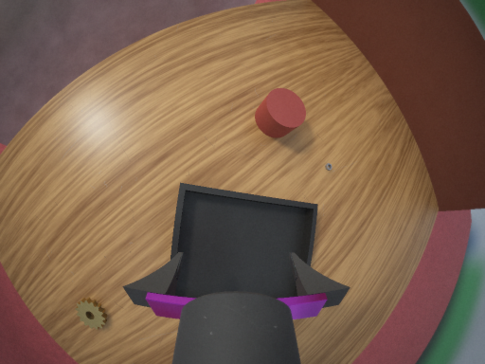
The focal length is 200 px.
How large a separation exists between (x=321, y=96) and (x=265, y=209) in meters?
0.214

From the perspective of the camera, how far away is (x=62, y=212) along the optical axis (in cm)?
17.2

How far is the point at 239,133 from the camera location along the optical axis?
9.79 inches

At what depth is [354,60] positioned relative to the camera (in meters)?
0.354

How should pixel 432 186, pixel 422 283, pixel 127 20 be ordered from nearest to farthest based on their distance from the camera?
pixel 127 20
pixel 432 186
pixel 422 283

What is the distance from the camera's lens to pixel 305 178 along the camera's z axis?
0.879 feet

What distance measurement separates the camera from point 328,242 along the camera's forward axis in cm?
26.8

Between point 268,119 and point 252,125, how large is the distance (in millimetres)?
32

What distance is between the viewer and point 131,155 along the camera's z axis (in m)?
0.207

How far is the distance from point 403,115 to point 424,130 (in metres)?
0.071

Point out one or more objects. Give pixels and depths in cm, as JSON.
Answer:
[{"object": "gear", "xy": [88, 316], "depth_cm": 15.6}, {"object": "tray", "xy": [239, 242], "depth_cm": 22.9}, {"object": "cylinder", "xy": [280, 113], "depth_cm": 22.3}]

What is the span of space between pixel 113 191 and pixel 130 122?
0.277 ft

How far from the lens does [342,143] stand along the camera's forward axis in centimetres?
29.8

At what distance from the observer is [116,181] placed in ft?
0.653

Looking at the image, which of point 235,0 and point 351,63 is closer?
point 351,63

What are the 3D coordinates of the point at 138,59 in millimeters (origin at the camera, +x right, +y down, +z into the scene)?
(-147, -174, 220)

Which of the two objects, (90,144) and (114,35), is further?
(114,35)

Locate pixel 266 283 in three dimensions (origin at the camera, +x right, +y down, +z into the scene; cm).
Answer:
(3.1, 12.9, 23.1)
